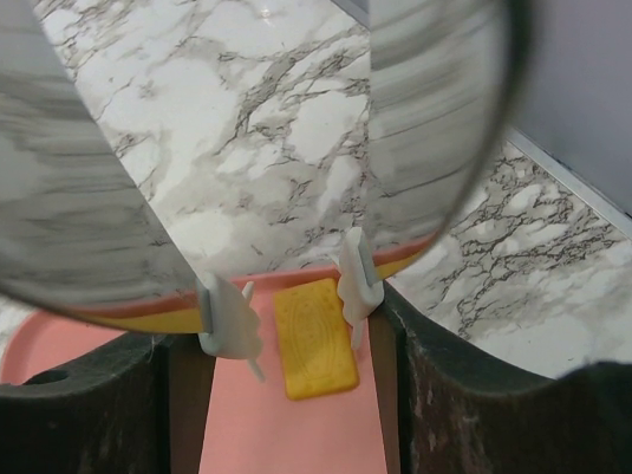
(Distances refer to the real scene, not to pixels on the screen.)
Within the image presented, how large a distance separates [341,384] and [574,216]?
151 millimetres

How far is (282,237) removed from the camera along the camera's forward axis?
267 millimetres

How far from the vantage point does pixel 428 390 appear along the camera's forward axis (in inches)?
3.16

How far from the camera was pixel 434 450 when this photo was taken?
3.07 inches

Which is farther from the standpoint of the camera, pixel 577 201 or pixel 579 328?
pixel 577 201

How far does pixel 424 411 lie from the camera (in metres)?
0.084

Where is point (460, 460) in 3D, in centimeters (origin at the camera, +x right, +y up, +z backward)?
(2.0, -3.1, -6.4)

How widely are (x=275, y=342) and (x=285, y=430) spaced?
4.3 centimetres

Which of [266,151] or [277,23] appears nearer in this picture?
[266,151]

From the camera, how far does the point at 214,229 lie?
0.276 metres

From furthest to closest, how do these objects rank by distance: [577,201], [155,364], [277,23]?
[277,23], [577,201], [155,364]

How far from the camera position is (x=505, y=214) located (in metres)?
0.251

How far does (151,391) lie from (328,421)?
0.503ft

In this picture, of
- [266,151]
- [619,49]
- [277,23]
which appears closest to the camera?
[619,49]

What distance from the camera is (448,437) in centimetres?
6.9

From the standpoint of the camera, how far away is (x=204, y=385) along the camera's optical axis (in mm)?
128

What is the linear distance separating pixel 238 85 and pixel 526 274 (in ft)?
0.712

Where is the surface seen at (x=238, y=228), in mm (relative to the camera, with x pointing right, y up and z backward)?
(-46, 5, -274)

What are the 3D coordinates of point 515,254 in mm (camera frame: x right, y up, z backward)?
(105, -9, -242)

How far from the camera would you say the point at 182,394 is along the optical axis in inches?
4.25

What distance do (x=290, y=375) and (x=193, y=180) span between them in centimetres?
13.8

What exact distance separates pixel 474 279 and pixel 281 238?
4.23 inches

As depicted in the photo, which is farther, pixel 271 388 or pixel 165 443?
pixel 271 388
